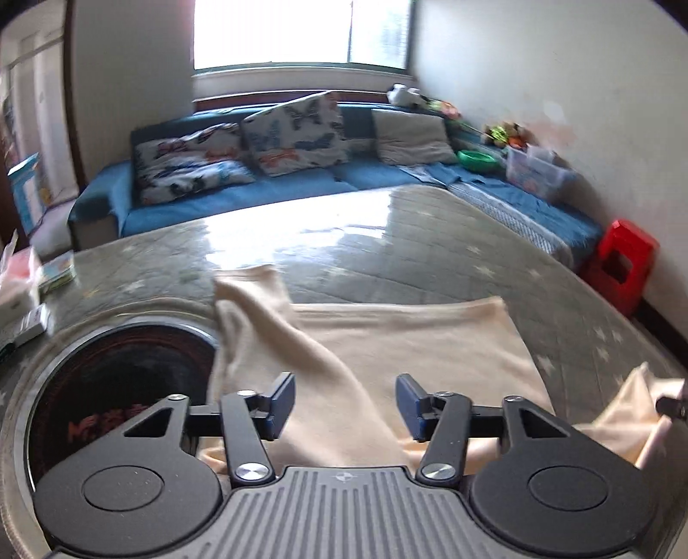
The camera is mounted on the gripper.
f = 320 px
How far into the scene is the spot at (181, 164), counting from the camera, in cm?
140.7cm
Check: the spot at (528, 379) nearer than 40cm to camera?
Yes
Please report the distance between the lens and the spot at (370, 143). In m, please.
2.013m
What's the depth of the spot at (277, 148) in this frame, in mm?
1671mm
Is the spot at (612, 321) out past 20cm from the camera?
Yes
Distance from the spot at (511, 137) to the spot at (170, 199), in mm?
2194mm
